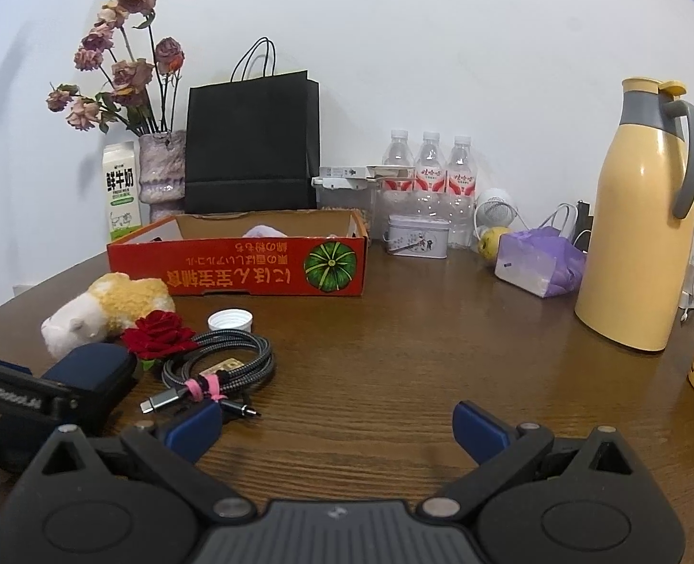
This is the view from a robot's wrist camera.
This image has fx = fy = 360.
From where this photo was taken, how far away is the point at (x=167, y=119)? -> Roughly 68.8cm.
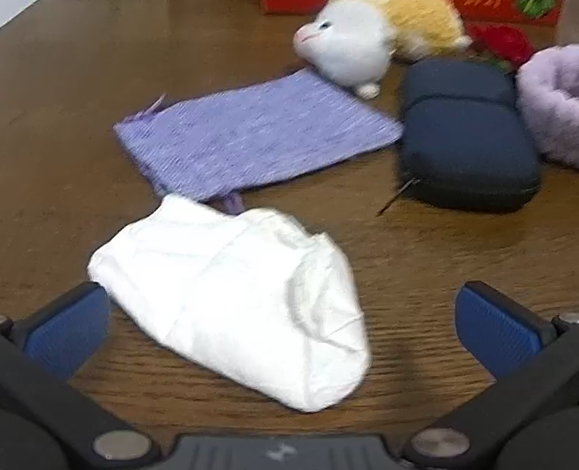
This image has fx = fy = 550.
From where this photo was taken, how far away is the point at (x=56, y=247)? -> Roughly 22.8cm.
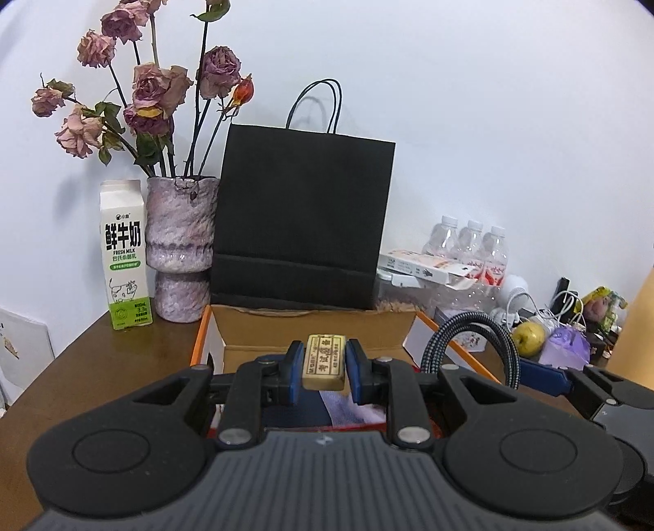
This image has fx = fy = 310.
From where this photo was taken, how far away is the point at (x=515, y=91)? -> Roughly 48.9cm.
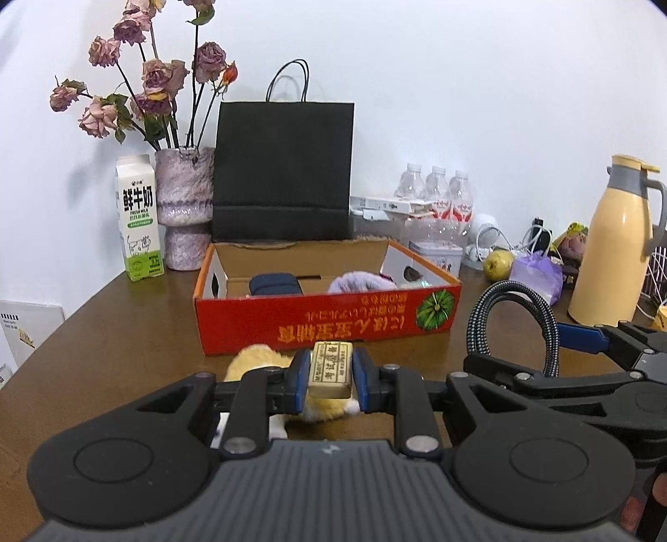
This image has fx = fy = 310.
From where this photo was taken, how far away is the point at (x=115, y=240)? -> Roughly 62.9cm.
